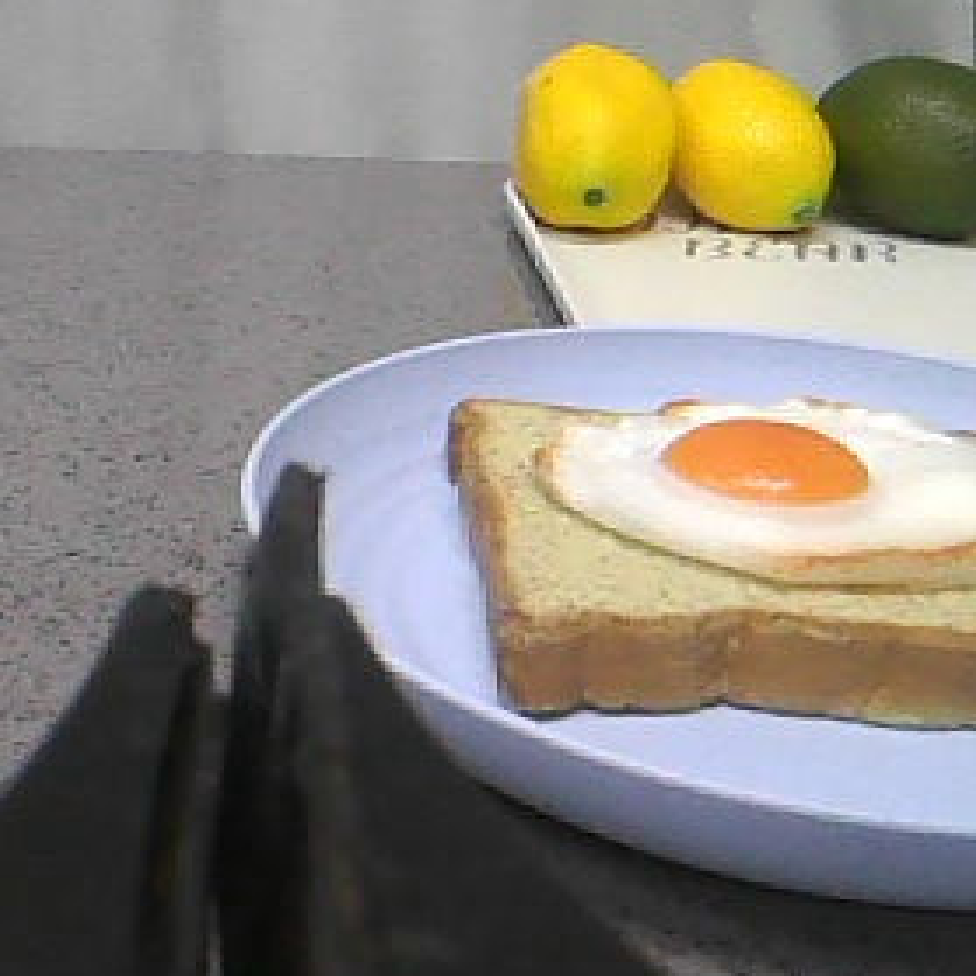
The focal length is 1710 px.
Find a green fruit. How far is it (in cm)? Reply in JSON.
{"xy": [932, 141], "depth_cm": 63.8}
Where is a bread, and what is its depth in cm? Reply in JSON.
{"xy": [606, 620], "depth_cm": 31.3}
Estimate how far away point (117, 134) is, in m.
0.791
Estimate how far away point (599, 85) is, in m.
0.645
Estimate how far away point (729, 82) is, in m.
0.666
